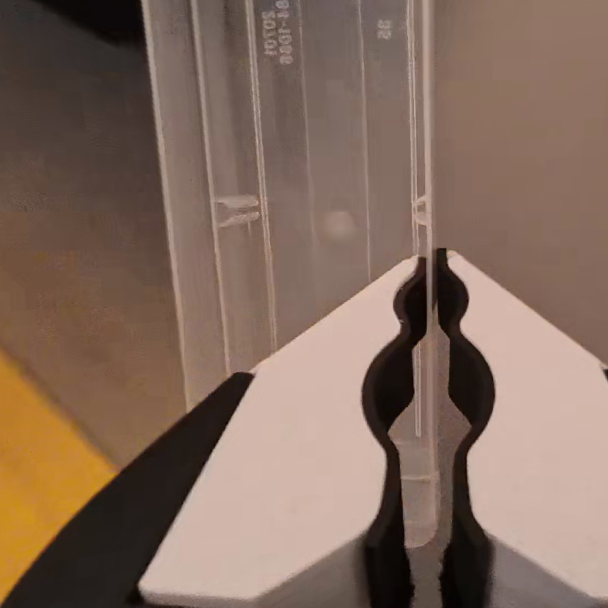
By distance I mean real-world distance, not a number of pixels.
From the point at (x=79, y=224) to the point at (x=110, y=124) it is 0.046 meters.
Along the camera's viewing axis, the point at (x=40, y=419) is 0.289 meters out.
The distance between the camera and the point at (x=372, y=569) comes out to 0.071 meters.
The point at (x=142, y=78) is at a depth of 0.283 meters.
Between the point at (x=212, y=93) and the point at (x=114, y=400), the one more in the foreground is the point at (x=212, y=93).
